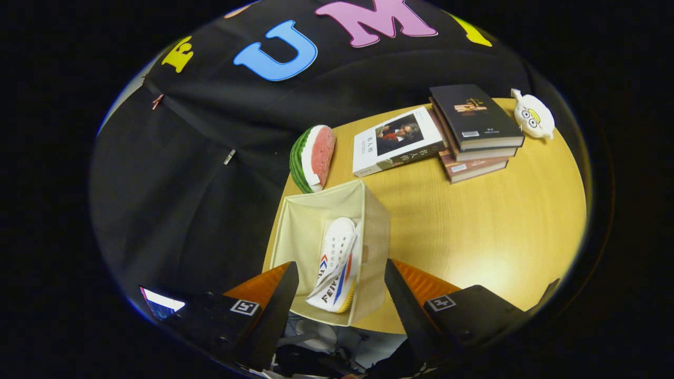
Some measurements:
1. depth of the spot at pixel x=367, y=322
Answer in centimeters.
29.9 cm.
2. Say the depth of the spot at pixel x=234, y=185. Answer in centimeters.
89.4 cm.
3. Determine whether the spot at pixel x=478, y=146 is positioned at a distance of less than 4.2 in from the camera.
No.
